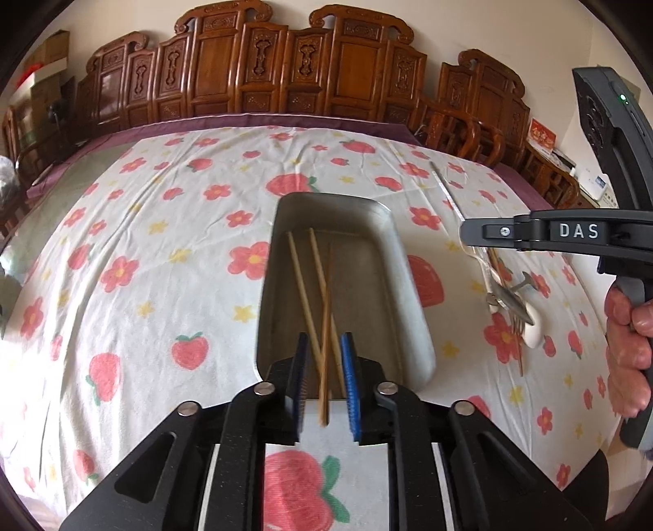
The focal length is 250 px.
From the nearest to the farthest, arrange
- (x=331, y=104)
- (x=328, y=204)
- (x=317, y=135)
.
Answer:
(x=328, y=204)
(x=317, y=135)
(x=331, y=104)

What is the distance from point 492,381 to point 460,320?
0.080m

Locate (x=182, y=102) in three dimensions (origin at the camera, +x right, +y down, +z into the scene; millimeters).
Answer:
(-735, -898, 891)

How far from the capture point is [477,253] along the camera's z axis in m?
0.323

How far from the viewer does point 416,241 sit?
0.321 meters

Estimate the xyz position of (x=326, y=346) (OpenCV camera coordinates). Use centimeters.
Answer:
(0.0, 5.8, 20.6)

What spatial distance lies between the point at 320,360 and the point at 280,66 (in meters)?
1.270

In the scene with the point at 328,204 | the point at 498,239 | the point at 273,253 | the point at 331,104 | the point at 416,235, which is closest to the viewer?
the point at 498,239

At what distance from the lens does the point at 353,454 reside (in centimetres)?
15.6

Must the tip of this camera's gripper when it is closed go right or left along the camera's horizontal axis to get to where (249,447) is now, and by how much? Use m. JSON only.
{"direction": "left", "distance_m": 0.020}

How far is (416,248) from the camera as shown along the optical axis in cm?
31.1

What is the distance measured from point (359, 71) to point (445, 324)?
123.4cm

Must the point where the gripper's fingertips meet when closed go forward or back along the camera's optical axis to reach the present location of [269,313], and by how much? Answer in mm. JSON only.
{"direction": "forward", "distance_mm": 79}

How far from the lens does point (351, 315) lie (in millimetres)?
235

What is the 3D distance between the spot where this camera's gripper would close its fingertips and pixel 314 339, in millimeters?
83

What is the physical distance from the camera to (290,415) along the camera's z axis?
0.073 metres

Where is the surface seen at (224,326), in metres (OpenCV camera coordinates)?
(-0.091, 0.043, 0.209)

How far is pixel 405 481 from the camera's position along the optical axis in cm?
4.2

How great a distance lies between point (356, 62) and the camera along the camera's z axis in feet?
2.845

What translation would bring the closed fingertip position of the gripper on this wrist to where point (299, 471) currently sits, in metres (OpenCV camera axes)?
(-0.019, 0.106, 0.012)

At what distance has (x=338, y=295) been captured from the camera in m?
0.247

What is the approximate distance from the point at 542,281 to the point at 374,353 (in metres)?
0.359

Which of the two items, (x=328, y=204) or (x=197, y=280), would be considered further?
(x=328, y=204)

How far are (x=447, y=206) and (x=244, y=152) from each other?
15.57 inches

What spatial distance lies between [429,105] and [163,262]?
3.878 ft

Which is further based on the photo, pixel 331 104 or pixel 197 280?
pixel 331 104

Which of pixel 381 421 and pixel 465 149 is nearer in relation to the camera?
pixel 381 421
